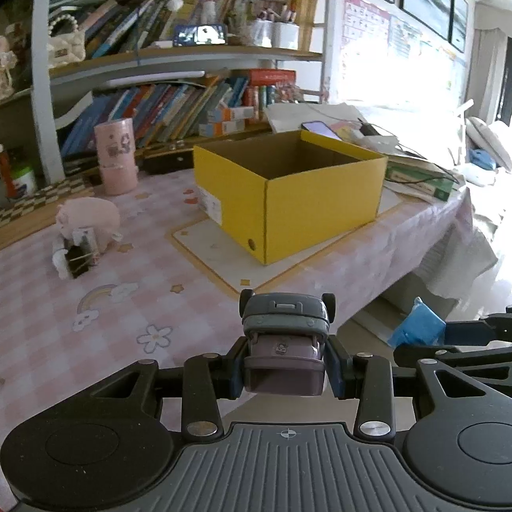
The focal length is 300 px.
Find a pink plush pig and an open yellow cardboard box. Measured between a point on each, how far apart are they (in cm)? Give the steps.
Pink plush pig: at (87, 218), depth ≈ 35.4 cm
Open yellow cardboard box: at (289, 196), depth ≈ 34.5 cm
Difference in the image plane ≈ 29.5 cm
Depth difference = 35.4 − 34.5 = 0.9 cm
Distance = √(difference in the image plane² + depth difference²) = √(29.5² + 0.9²) = 29.5 cm
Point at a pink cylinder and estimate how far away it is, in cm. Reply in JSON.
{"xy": [116, 157], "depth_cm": 51.5}
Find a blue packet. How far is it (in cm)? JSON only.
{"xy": [417, 329], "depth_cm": 19.4}
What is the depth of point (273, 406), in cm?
97.6
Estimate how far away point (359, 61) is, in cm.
138.7
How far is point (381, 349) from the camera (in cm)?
120.8
